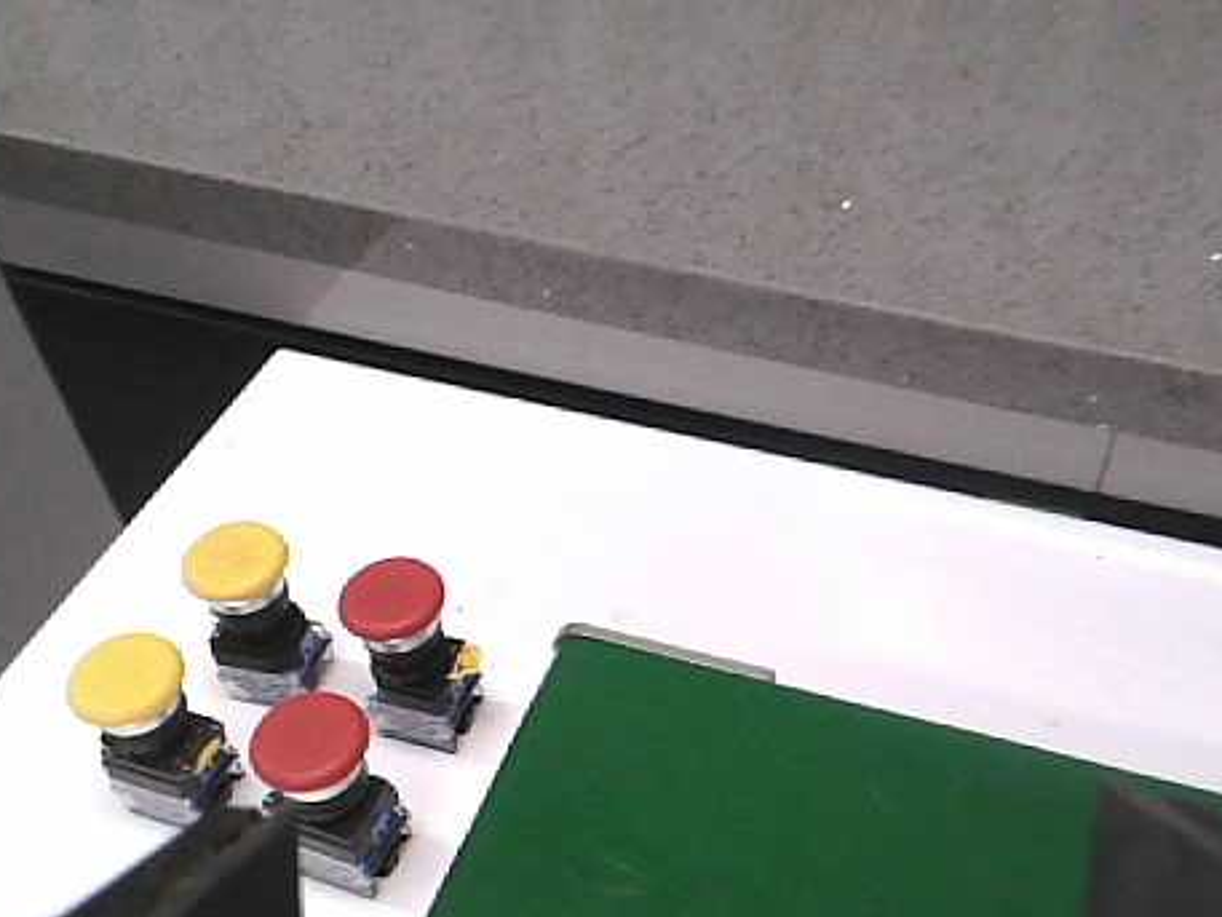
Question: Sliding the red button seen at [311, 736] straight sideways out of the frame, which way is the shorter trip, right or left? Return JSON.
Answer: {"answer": "left"}

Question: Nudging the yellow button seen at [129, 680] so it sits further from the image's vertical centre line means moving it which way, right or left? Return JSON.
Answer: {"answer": "left"}

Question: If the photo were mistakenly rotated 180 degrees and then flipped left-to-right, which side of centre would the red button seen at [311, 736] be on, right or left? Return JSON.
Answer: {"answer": "left"}

